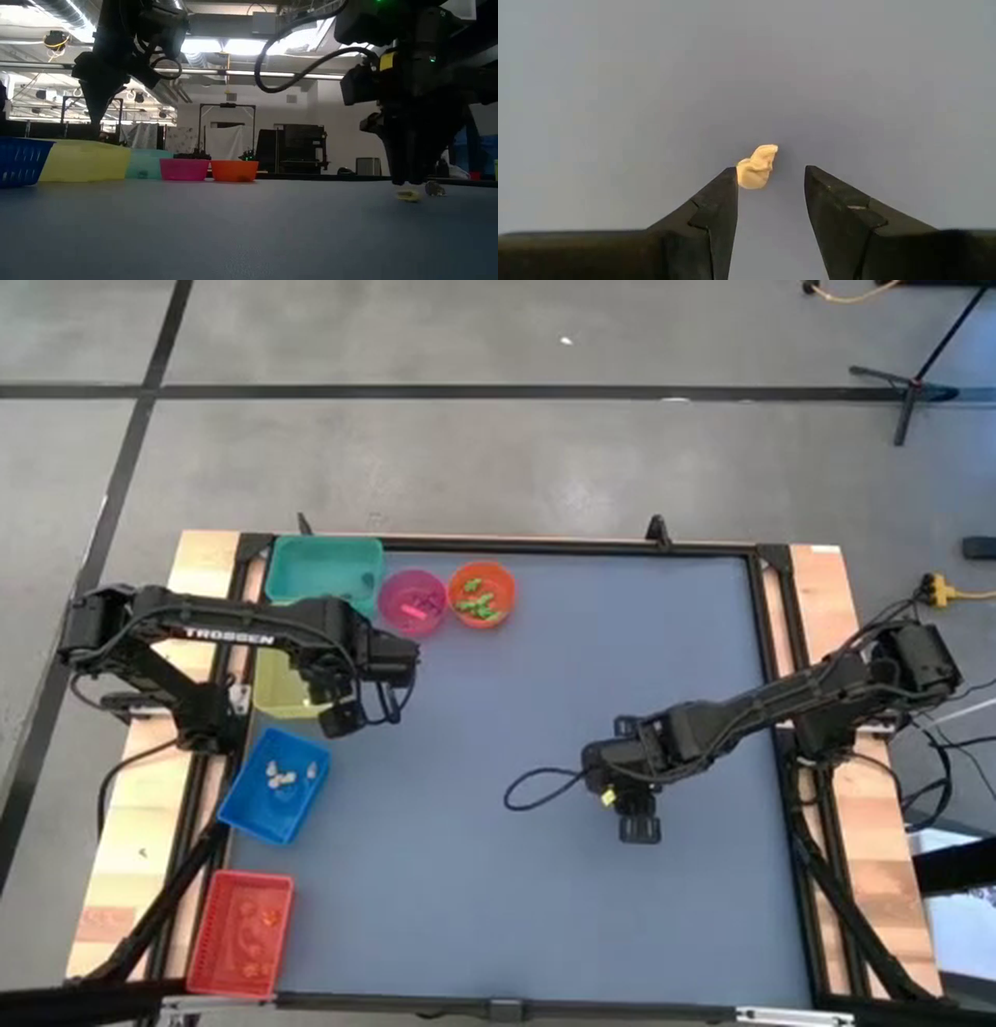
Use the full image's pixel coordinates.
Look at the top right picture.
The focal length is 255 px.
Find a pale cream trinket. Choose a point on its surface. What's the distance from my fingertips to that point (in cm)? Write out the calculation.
Where the fingertips would meet: pixel (770, 181), depth ≈ 10.9 cm
Pale cream trinket: pixel (756, 165), depth ≈ 12.0 cm
Forward = object depth - fingertip depth = 12.0 - 10.9 = 1.1 cm
Right of the fingertips ≈ -0.5 cm
Down from the fingertips ≈ -0.6 cm
Straight-line distance = √(forward² + right² + down²) = √(1.1² + (-0.5)² + (-0.6)²) = 1.3 cm
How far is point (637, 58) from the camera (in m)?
0.13
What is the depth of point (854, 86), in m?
0.12
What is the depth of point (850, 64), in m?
0.12
